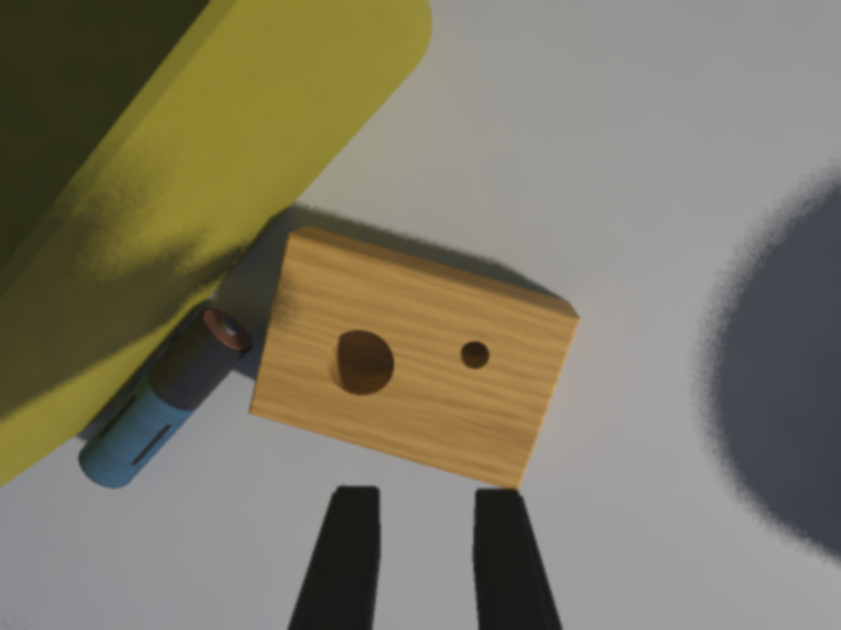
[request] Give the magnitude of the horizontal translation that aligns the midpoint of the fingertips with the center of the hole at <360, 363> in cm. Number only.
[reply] 2
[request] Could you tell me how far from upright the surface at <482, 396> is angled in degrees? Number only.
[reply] 90
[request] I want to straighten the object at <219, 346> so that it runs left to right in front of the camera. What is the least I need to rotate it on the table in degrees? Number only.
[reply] 47
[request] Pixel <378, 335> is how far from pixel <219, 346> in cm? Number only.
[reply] 4
